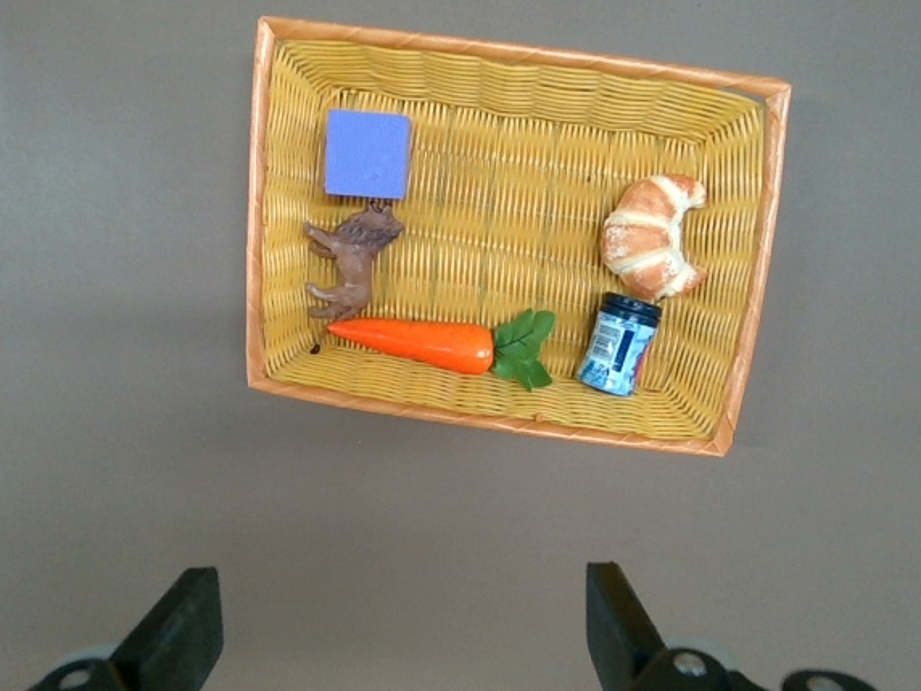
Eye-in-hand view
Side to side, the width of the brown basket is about 39.5 cm.
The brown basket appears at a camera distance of 51.6 cm.
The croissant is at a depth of 48.3 cm.
